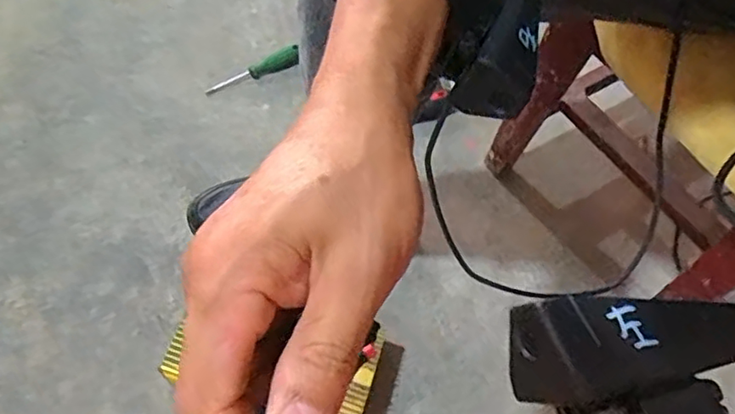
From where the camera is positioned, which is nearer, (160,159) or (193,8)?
(160,159)

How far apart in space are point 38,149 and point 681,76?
763mm

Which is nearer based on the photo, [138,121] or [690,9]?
[690,9]

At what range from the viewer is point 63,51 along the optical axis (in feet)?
2.832

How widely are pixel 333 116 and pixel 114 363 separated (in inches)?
23.11

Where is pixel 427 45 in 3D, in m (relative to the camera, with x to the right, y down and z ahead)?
(0.024, -0.067, 0.244)

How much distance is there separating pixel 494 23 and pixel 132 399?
1.944 ft

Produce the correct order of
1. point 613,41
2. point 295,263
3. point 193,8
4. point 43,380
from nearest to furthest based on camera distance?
point 295,263
point 613,41
point 43,380
point 193,8

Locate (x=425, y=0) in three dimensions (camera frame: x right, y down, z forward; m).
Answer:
(0.023, -0.085, 0.241)

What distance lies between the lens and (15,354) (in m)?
0.677

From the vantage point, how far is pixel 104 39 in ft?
2.916

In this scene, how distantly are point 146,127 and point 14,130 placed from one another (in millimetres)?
178

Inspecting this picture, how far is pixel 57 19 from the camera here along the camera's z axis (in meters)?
0.885

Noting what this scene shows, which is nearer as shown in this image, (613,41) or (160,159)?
(613,41)

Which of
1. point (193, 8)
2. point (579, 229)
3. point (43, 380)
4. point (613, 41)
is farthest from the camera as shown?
point (193, 8)

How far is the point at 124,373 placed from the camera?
26.81 inches

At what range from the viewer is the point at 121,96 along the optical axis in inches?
32.68

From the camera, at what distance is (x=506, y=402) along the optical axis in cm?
68.8

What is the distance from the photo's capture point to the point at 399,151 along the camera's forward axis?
210 mm

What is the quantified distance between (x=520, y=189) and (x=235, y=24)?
19.87 inches

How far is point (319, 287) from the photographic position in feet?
0.619

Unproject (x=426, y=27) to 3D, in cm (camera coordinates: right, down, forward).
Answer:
(2.4, -7.3, 24.1)

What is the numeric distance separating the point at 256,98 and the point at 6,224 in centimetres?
37.2
